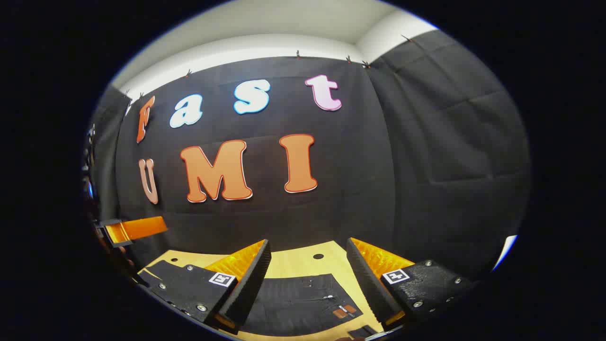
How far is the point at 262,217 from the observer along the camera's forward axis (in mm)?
713

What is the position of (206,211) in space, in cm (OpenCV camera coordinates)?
(-48.5, 20.8, 61.7)

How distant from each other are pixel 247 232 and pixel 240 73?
1009 millimetres

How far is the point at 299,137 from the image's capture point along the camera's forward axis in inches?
29.86

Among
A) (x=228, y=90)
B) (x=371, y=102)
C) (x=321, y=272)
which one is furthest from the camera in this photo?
(x=371, y=102)

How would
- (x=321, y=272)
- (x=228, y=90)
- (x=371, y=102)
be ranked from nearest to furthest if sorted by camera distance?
(x=321, y=272) < (x=228, y=90) < (x=371, y=102)

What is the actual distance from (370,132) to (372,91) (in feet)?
1.309

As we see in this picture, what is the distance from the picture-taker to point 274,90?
0.723 meters

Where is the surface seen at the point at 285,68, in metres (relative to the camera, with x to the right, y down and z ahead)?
(-0.117, -0.762, 0.739)

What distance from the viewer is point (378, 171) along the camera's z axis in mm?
859

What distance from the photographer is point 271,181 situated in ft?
2.374

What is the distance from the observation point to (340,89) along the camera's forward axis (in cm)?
86.3

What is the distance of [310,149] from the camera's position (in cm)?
79.2

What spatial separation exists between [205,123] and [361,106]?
0.938 meters

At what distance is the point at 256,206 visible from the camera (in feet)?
2.294

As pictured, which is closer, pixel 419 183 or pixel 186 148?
pixel 186 148

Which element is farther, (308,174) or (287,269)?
(308,174)

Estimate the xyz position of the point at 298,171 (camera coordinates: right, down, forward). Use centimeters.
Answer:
(-2.5, -1.5, 76.0)

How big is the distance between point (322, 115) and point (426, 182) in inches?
30.68

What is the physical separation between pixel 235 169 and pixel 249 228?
0.344 meters

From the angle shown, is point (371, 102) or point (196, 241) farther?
point (371, 102)

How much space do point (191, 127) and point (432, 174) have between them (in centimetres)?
134.8

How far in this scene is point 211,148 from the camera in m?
0.610
